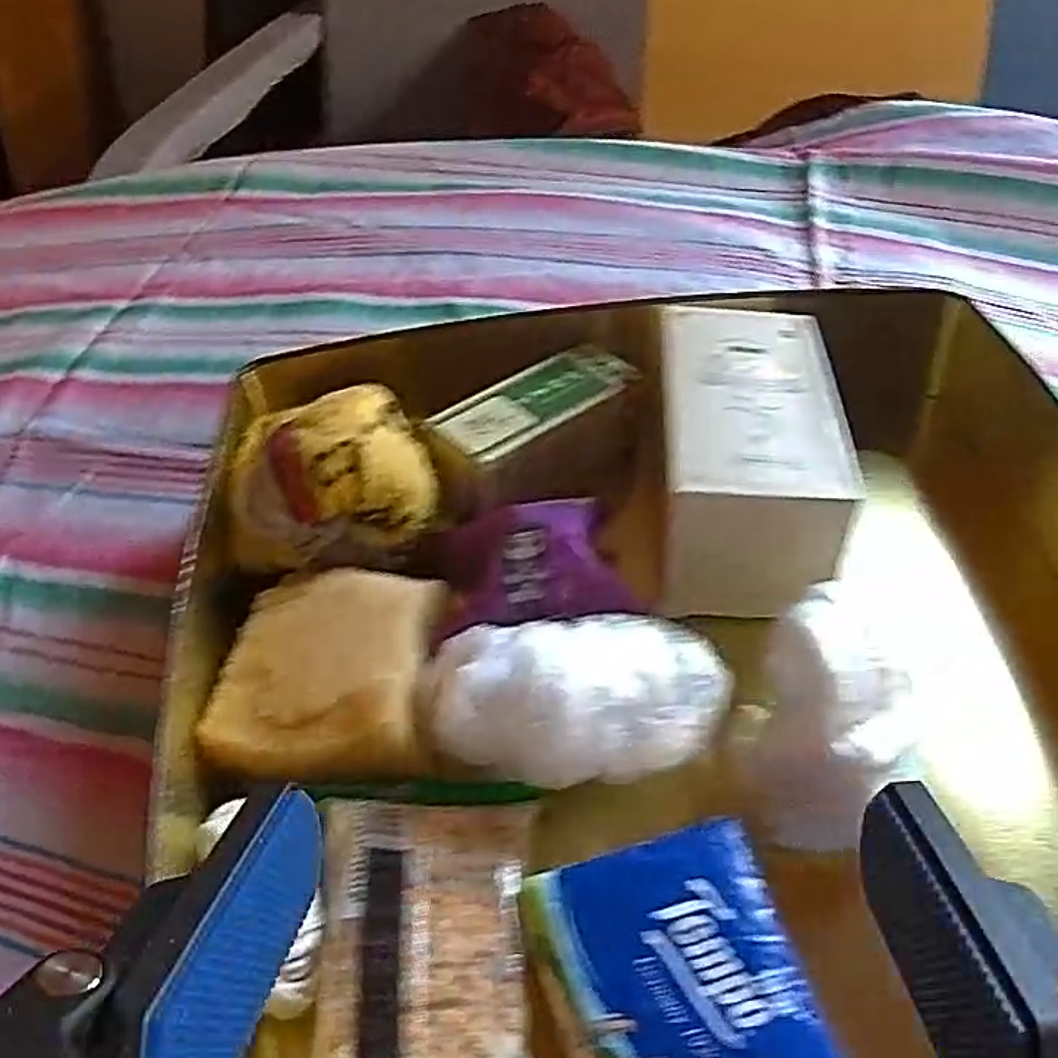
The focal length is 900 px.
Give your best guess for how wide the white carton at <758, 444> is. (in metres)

Just about 0.054 m.

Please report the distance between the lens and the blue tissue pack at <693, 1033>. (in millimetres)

Close to 166 mm.

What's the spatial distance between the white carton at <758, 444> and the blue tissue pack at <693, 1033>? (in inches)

Best guess: 6.1 in.

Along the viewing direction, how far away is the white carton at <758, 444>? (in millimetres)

I'd say 248 mm.

